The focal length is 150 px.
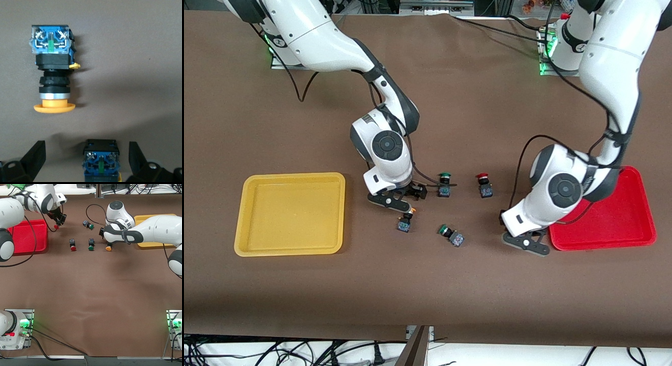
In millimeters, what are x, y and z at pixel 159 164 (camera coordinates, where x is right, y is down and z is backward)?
(79, 84, -162)

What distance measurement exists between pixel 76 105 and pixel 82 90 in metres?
0.02

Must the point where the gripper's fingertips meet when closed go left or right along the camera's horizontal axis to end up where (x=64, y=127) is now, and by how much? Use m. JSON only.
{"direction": "left", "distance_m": 0.027}

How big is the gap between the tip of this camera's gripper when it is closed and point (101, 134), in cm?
1.8

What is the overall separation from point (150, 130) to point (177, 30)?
0.358ft

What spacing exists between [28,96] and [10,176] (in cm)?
8.7

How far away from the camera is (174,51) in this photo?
14.9cm

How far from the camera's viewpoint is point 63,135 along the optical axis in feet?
0.55

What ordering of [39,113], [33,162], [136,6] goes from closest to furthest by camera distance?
[33,162] → [136,6] → [39,113]

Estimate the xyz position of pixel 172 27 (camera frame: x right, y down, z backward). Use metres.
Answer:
(0.084, -0.066, -0.147)

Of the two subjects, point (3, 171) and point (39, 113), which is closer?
point (3, 171)

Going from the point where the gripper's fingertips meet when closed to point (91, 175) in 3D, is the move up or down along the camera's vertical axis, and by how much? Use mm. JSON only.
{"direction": "down", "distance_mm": 21}

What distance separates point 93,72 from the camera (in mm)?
159

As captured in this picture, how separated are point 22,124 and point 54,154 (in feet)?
0.16

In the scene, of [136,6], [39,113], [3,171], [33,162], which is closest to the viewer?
[3,171]

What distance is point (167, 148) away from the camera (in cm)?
15.9

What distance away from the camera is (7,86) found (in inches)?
6.63

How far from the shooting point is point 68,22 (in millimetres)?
156

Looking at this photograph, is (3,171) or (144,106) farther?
(144,106)

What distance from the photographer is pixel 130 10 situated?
14.9cm

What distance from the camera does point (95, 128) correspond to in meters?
0.17

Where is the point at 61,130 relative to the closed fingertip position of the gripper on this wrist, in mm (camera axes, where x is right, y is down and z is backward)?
(-31, -16, -5)

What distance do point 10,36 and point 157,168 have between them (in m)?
0.19

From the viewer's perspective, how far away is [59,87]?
0.447 feet

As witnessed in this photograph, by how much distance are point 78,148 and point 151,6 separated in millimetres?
173

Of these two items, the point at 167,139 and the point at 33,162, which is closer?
the point at 33,162

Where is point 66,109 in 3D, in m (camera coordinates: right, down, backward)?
(-0.023, 0.017, -0.138)
